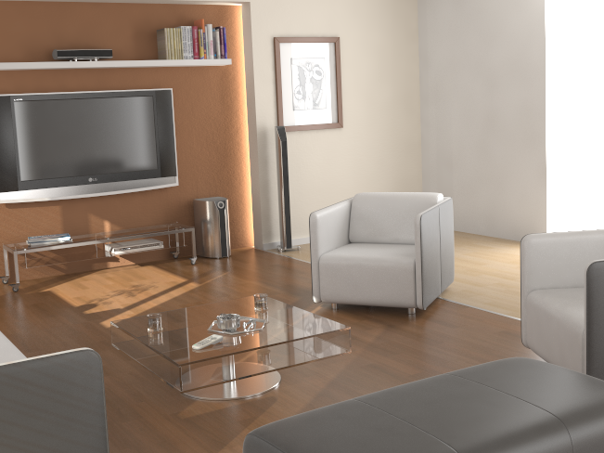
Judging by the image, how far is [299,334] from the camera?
3912 millimetres

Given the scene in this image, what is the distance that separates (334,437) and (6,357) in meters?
1.60

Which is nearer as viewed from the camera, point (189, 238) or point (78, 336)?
point (78, 336)

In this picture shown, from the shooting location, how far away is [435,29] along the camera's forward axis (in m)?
8.30

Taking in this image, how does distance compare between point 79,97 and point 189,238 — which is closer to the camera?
point 79,97

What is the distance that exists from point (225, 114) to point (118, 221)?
1.44 metres

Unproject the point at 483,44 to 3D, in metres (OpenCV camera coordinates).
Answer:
(1.72, -1.72, 7.76)

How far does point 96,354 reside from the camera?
8.54 feet

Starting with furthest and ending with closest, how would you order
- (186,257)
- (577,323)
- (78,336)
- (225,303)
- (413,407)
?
(186,257) → (78,336) → (225,303) → (577,323) → (413,407)

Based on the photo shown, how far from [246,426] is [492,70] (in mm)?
5141

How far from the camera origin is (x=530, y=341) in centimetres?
423

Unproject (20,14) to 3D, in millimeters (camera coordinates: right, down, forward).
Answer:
(-2305, -1738, 6675)

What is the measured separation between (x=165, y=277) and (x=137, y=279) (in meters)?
0.23

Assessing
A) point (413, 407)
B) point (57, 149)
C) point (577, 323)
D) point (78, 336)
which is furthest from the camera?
point (57, 149)

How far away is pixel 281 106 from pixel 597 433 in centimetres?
545

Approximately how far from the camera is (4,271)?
6.83m

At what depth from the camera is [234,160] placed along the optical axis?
7.85 m

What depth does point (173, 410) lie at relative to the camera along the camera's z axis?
12.6 feet

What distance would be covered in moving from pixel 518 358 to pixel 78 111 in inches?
188

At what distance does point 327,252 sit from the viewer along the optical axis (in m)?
5.58

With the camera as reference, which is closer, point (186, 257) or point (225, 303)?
point (225, 303)

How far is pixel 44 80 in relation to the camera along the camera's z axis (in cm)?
683

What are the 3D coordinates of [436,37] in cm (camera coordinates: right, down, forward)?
(136, -191, 831)
